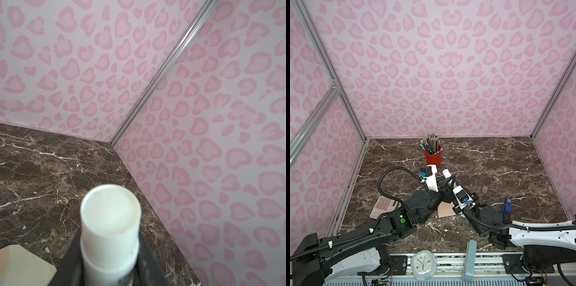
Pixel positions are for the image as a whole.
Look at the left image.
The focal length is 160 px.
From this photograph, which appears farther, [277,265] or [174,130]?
[174,130]

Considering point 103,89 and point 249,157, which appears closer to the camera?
point 249,157

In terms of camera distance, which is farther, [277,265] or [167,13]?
[167,13]

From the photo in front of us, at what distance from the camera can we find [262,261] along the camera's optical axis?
22.96 inches

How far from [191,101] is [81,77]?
47.3 cm

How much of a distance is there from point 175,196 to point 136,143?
1.002 feet

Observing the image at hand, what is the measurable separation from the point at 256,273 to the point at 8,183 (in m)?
0.769

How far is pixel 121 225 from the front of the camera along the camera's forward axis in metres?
0.055

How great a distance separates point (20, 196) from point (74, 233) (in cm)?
16.1

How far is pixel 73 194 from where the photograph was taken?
45.8cm

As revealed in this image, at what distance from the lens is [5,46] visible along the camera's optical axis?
373 millimetres

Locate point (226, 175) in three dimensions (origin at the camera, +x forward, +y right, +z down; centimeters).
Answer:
(65.9, 28.8, 11.0)

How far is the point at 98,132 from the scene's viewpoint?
2.665 ft

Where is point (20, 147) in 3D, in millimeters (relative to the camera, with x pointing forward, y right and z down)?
(435, -384, 13)

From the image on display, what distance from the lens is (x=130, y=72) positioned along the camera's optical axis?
717 mm

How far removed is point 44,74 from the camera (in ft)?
1.595

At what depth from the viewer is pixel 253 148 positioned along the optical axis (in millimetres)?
631
